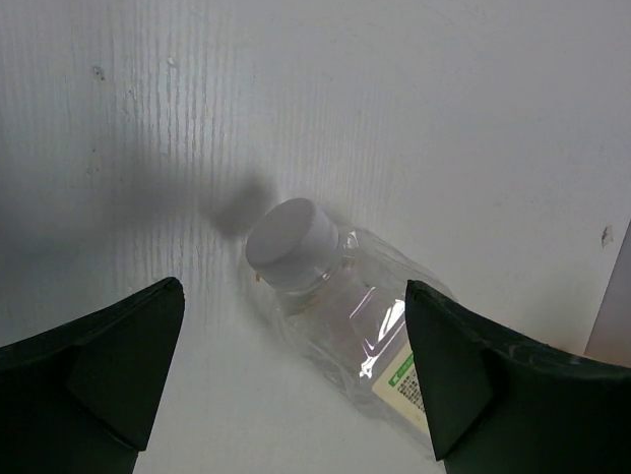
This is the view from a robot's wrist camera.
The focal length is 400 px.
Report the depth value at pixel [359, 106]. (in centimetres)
Roughly 22.3cm

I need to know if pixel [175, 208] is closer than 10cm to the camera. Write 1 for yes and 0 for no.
0

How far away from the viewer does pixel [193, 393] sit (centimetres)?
Roughly 21.8cm

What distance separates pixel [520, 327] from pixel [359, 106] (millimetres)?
Roughly 312mm

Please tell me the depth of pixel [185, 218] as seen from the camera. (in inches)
Roughly 7.4in

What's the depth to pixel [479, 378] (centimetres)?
Roughly 8.4cm

